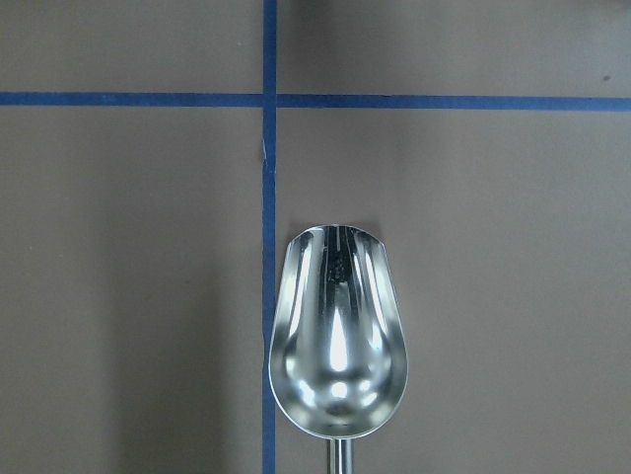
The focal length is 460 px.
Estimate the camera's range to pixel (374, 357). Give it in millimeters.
Around 327 mm.
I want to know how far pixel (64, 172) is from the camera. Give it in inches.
Looks like 13.4 in.
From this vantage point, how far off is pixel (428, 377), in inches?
Approximately 14.0 in.
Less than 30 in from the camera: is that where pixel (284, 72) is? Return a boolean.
true
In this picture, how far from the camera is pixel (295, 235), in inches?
Maybe 13.7 in.
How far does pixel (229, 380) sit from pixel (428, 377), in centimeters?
My estimate is 15.5 cm.
